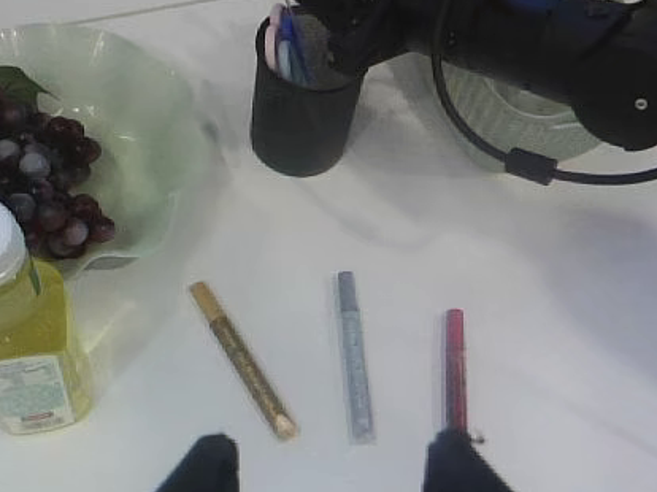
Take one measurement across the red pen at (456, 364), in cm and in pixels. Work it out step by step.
Actual span ≈ 8.9 cm
Edges: (456, 310), (456, 429)
Span in pixels = 429 - 310 = 119 px
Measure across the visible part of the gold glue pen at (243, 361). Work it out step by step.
Actual span ≈ 13.0 cm
Edges: (195, 284), (290, 437)
Span in pixels = sqrt((290 - 195)^2 + (437 - 284)^2) = 180 px
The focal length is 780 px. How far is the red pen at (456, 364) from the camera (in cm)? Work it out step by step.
Depth = focal length * actual span / span in pixels = 780 * 8.9 / 119 = 58.3 cm
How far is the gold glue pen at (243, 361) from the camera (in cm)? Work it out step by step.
Depth = focal length * actual span / span in pixels = 780 * 13.0 / 180 = 56.3 cm
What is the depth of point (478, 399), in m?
0.56
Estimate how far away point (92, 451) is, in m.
0.51
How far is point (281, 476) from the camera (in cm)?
51.3
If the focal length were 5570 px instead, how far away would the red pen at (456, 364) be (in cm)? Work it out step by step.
Depth = focal length * actual span / span in pixels = 5570 * 8.9 / 119 = 416.6 cm
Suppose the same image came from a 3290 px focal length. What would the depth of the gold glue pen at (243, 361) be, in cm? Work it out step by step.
Depth = focal length * actual span / span in pixels = 3290 * 13.0 / 180 = 237.6 cm
